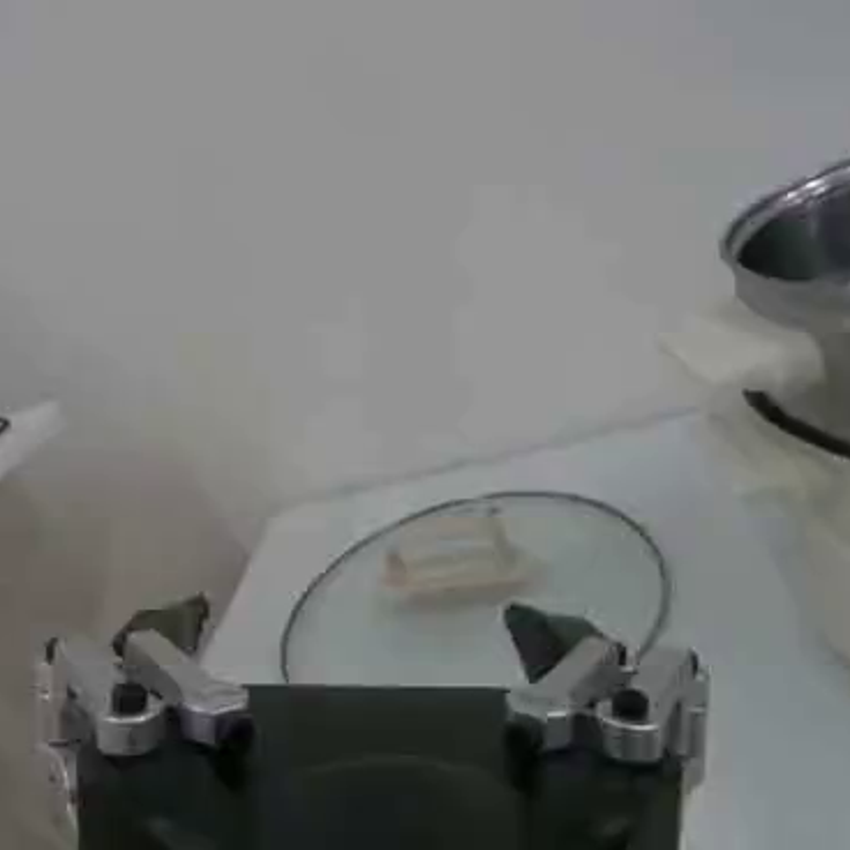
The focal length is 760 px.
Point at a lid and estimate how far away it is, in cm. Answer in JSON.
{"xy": [400, 608], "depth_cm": 59.4}
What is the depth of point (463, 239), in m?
0.688
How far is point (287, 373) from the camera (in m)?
0.787
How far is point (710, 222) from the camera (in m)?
0.634
